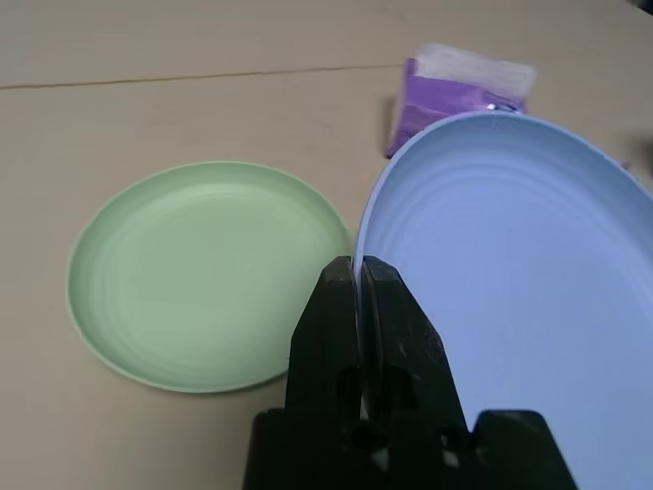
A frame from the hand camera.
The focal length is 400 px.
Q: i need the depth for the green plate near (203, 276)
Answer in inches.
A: The depth is 11.1in.
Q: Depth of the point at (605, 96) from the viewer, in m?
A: The point at (605, 96) sits about 0.521m away.
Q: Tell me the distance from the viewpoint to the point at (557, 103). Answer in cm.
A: The depth is 49.7cm.
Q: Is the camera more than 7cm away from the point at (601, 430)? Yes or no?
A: yes
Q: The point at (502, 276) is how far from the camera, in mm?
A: I'd say 170mm.
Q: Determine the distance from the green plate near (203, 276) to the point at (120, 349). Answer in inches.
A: It comes to 2.8in.
